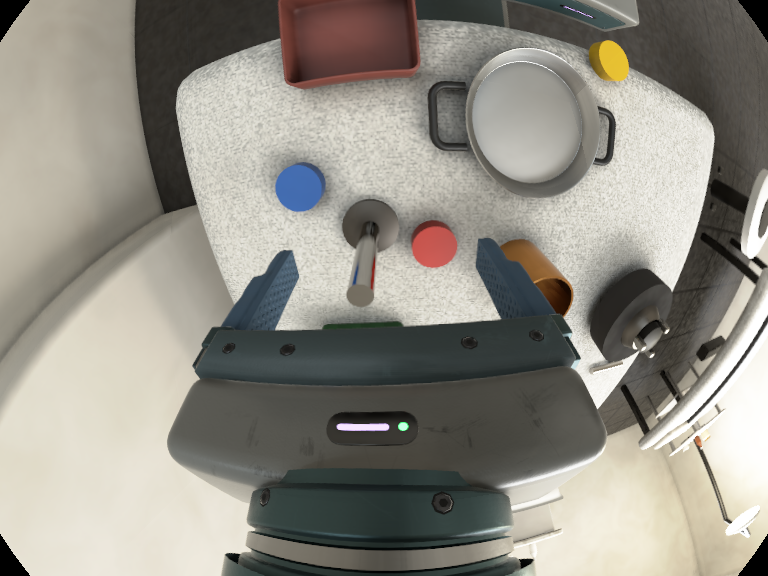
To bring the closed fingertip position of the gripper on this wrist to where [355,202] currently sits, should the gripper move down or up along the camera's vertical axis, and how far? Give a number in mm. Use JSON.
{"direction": "up", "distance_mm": 84}

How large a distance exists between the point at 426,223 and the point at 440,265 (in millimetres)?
56

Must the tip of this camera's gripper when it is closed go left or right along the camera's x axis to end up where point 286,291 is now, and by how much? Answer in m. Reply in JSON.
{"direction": "left", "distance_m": 0.055}

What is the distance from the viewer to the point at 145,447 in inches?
20.08

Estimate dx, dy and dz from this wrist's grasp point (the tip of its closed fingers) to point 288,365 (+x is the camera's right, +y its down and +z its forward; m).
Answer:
(-0.026, 0.039, -0.094)

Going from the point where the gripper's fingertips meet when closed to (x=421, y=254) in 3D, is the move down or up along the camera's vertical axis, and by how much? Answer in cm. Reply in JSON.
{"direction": "up", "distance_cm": 2.3}

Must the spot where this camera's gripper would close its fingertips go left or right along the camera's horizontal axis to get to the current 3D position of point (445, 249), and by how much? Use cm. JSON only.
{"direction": "right", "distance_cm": 7.4}

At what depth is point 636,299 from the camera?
1.006 feet

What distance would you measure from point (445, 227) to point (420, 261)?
5.3cm

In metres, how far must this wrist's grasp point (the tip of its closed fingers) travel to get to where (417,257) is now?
0.178

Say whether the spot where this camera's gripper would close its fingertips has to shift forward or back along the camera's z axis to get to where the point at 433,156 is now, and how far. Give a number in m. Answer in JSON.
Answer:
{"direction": "forward", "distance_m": 0.122}

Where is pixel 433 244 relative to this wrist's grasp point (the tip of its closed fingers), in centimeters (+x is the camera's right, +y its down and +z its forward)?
(5.9, -3.4, 16.2)

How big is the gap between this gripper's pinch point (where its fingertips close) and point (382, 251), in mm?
195

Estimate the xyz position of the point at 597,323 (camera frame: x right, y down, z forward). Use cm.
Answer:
(37.3, 6.2, 37.7)

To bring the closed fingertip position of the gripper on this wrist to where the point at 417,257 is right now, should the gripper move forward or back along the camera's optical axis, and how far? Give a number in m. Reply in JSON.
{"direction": "forward", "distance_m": 0.172}

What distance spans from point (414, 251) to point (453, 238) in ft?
0.164

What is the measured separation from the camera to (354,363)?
68 millimetres

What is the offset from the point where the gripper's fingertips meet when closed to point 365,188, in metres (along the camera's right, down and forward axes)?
(-0.022, -0.099, 0.146)

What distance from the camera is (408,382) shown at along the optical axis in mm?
64

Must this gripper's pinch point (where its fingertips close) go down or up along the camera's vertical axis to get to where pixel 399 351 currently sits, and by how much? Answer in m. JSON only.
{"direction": "down", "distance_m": 0.035}
